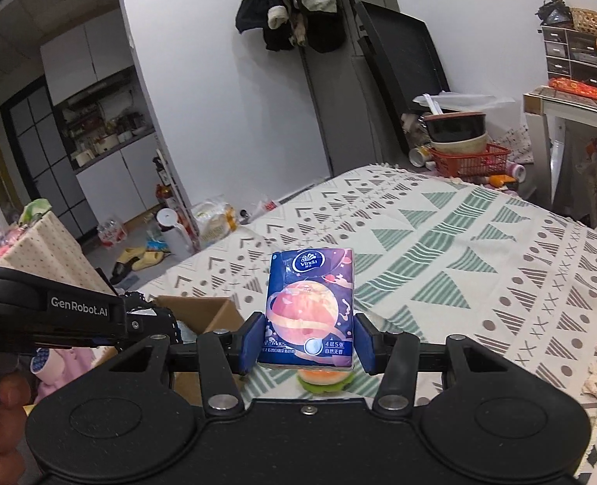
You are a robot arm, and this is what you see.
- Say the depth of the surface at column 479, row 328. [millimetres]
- 284 mm.
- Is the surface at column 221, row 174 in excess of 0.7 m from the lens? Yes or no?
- Yes.
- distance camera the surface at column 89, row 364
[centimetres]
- 42.7 cm.
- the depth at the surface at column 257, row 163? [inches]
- 63.2 in.
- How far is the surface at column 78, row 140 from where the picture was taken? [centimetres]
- 214.5 cm.
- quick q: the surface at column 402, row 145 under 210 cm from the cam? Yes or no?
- Yes.
